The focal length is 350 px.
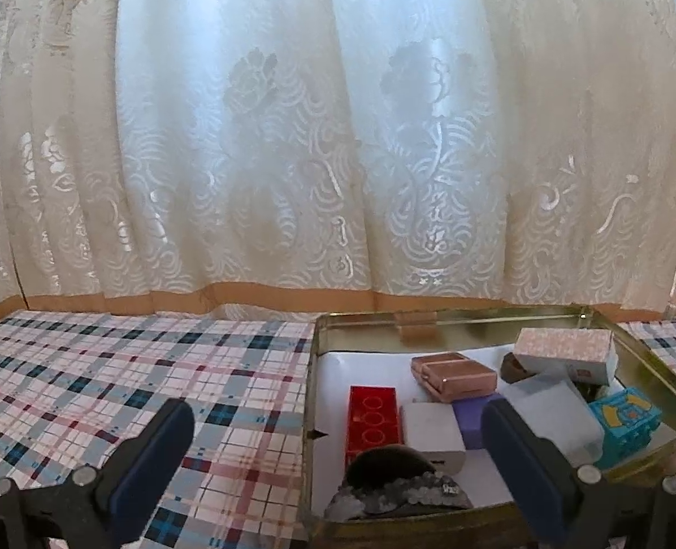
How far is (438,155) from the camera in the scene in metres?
0.31

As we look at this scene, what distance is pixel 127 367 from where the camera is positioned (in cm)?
29.1

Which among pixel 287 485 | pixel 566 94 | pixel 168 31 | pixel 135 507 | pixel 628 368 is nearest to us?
pixel 135 507

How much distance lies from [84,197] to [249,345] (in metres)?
0.29

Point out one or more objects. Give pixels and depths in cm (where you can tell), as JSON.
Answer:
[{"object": "white box", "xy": [431, 428], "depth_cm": 18.9}, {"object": "red block", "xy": [372, 419], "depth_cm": 19.9}, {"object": "teal toy block", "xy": [625, 419]}, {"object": "open gold tin", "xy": [402, 538], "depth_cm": 10.5}, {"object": "rose-gold case", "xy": [453, 376], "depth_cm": 21.4}, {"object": "patterned cream curtain", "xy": [289, 142], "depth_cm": 31.9}]

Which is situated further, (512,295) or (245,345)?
(512,295)

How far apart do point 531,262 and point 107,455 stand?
441 millimetres

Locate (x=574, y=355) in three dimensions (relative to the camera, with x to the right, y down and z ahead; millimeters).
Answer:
(163, 52, 192)

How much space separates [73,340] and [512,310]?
0.51 metres

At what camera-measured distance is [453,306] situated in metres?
0.37

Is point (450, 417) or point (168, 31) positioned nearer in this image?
point (450, 417)

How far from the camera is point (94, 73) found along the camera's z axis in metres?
0.29

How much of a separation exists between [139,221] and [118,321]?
0.476ft

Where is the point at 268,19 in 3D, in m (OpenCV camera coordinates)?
(-0.068, -0.256, 0.271)

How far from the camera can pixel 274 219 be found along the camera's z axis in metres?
0.36

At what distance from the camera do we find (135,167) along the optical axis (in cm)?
32.3

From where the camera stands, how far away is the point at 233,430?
22.5 centimetres

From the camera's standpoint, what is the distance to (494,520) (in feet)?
0.34
